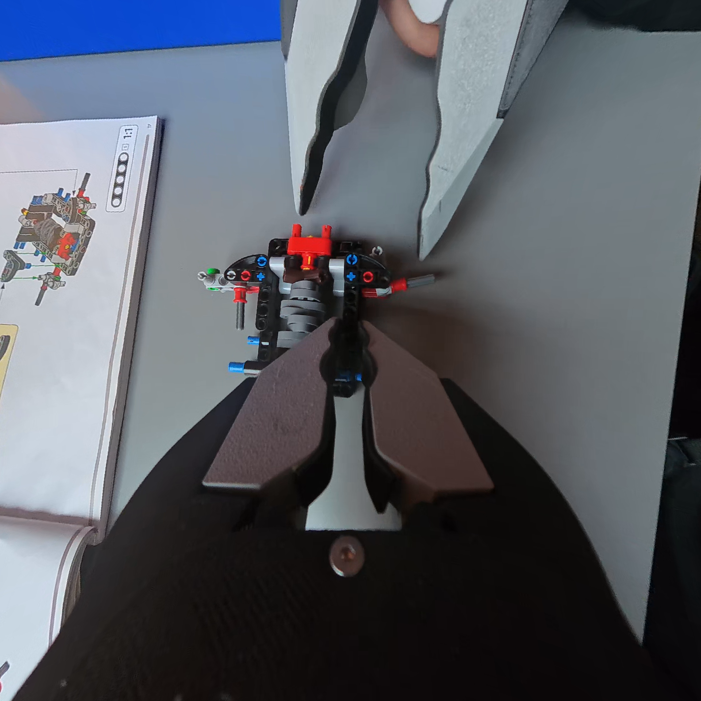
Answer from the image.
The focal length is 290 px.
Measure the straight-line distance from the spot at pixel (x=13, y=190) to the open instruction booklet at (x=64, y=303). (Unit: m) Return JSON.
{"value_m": 0.098}
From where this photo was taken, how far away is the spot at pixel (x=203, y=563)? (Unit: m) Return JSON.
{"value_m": 0.049}
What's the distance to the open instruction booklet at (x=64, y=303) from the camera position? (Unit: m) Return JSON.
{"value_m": 0.189}
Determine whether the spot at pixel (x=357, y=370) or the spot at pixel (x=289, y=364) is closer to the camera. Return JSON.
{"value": "spot at pixel (x=289, y=364)"}
